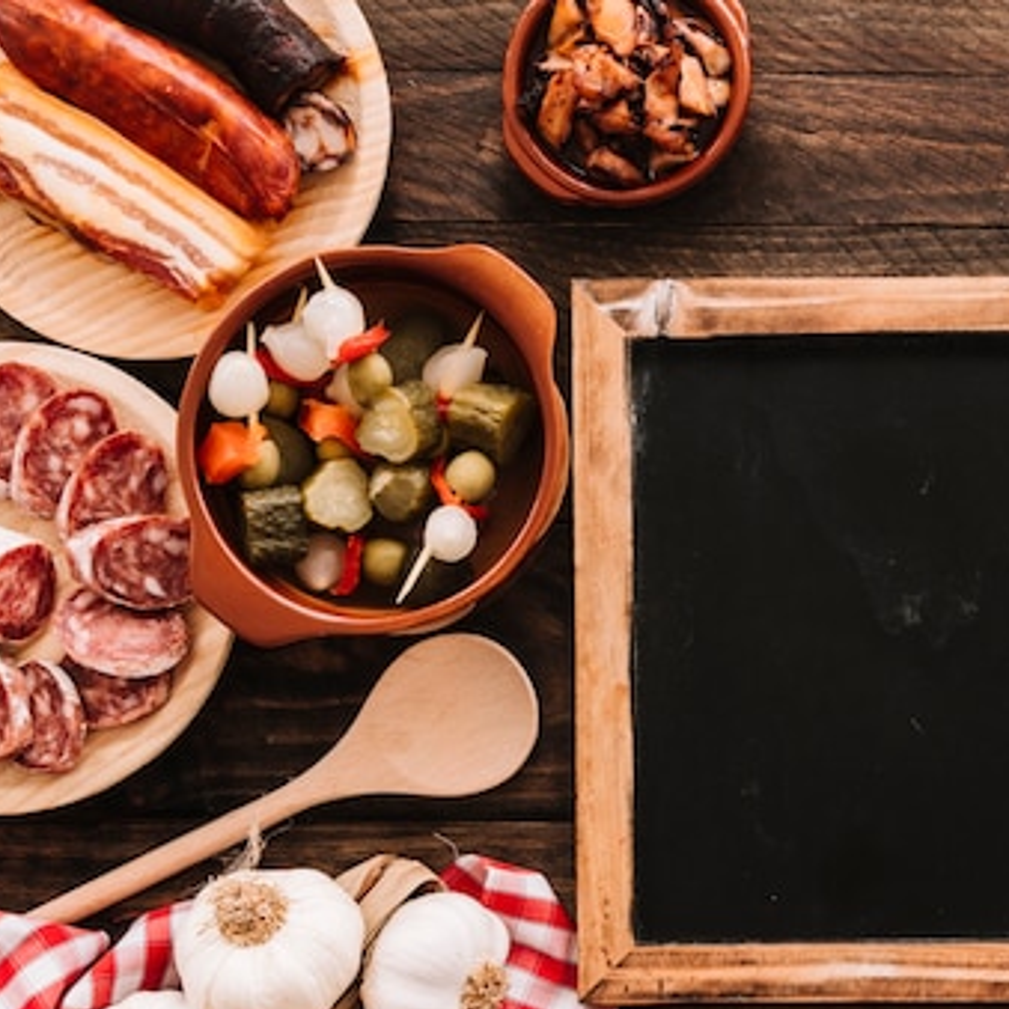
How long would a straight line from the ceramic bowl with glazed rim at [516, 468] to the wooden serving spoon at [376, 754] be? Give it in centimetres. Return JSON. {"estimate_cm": 10.4}
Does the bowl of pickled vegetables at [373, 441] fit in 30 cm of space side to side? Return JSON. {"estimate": true}
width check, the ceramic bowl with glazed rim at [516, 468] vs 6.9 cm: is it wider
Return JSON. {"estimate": true}
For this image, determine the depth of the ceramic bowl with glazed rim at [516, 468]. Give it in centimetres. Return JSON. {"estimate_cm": 80.4}
